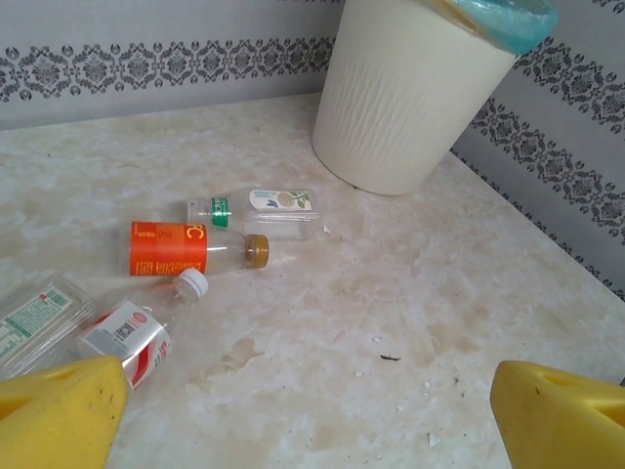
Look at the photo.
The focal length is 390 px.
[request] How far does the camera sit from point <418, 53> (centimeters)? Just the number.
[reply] 44.8
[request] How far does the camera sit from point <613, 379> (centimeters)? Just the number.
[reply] 50.5
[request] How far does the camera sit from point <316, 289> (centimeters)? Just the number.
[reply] 47.6
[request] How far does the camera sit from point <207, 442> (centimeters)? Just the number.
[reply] 33.7
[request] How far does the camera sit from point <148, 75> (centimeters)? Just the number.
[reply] 58.5
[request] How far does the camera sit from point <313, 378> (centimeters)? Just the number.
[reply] 40.0
